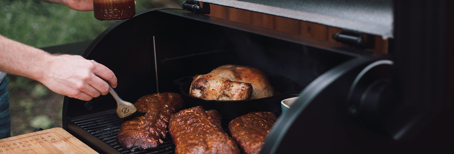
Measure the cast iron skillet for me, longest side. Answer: about 29 centimetres
